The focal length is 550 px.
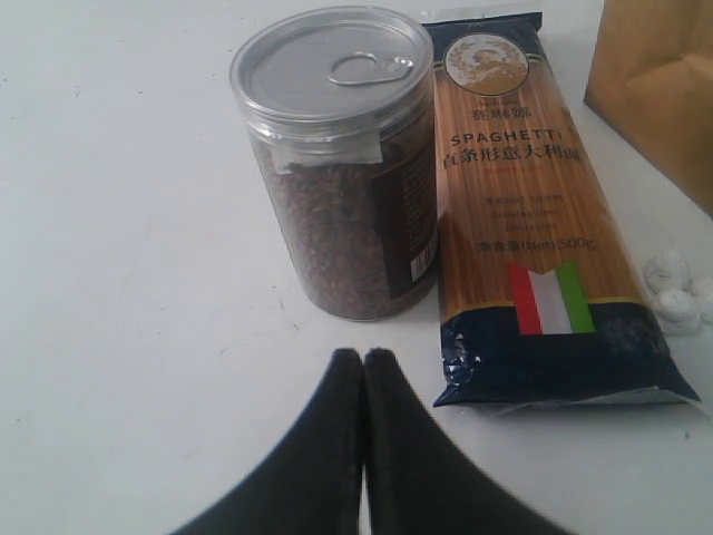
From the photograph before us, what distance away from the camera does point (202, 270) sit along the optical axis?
0.298m

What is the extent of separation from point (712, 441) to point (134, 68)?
460 mm

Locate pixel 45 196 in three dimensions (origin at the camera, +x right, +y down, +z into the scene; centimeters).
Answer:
(-20.1, -3.0, 35.9)

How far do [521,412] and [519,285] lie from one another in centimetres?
5.2

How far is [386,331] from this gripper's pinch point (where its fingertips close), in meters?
0.139

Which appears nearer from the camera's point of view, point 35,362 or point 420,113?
point 420,113

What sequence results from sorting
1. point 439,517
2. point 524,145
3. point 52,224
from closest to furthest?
point 439,517 < point 524,145 < point 52,224

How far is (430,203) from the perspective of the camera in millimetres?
232

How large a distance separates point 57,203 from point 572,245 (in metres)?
0.306

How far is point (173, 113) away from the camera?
15.99 inches

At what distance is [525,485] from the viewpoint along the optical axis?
20.6cm

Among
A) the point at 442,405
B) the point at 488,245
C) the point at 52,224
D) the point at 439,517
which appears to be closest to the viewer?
the point at 439,517

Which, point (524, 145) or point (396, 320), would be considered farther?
point (524, 145)

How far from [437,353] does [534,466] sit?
6.0cm

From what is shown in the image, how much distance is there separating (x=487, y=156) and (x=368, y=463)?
0.728ft

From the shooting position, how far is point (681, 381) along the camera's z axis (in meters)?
0.207

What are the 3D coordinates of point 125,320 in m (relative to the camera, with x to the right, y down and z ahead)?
(-0.117, 0.040, 0.282)

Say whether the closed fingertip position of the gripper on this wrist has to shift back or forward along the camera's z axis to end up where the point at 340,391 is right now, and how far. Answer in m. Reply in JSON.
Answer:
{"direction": "back", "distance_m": 0.025}

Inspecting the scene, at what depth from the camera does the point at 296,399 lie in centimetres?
24.0

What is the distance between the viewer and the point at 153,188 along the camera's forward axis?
1.149ft

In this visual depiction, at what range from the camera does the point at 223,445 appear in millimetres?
231

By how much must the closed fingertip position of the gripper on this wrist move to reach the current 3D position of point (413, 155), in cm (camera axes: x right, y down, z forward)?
(2.0, -6.4, 8.0)

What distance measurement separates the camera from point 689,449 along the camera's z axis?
0.207 meters

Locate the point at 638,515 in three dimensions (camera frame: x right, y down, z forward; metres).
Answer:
(0.100, 0.096, 0.195)

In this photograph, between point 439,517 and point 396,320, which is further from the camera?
point 396,320

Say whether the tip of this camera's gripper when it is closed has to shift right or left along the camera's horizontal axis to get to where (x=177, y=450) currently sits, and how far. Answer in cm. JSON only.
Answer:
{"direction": "left", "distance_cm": 7.6}

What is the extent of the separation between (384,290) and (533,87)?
166mm
